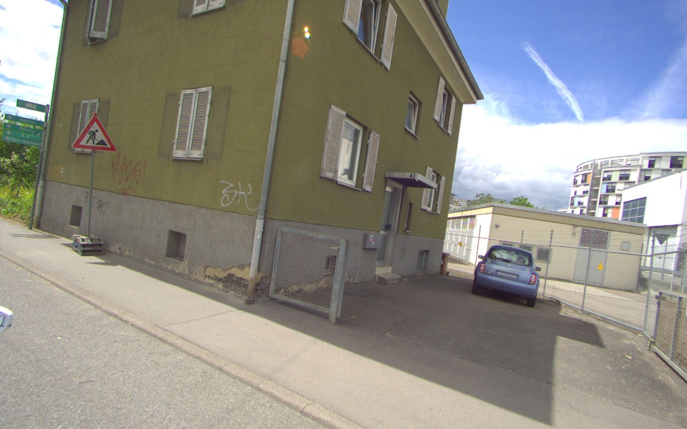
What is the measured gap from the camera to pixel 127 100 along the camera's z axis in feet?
26.7

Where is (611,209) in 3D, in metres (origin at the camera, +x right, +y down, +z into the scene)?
(60.31, -3.13, 79.98)

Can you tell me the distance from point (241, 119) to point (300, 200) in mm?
1685

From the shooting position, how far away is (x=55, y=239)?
920 cm

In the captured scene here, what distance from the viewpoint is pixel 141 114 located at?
7797 millimetres

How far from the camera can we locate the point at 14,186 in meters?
13.2

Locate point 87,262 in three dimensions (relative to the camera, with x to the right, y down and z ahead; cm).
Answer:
(-516, 74, 708)

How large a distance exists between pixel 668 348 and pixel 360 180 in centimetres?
615

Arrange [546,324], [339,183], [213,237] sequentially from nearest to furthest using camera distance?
1. [213,237]
2. [339,183]
3. [546,324]

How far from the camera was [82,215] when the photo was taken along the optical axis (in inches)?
353

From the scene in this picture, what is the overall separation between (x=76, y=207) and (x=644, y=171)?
9847 cm

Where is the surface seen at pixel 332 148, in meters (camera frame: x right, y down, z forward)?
(-0.24, -1.34, 6.54)

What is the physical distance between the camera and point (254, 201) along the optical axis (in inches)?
228

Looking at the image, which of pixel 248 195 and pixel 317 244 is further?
pixel 317 244

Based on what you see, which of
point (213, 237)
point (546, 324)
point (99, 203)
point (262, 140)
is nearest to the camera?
point (262, 140)

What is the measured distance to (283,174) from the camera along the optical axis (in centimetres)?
562

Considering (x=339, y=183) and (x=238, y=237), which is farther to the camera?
(x=339, y=183)

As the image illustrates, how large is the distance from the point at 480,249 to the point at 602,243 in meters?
7.17

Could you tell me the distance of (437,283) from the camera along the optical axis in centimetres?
1105

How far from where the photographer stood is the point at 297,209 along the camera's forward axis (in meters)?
6.02

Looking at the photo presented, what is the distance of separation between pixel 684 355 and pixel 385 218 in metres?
6.14

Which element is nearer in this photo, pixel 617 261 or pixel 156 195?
pixel 156 195

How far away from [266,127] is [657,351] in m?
8.16
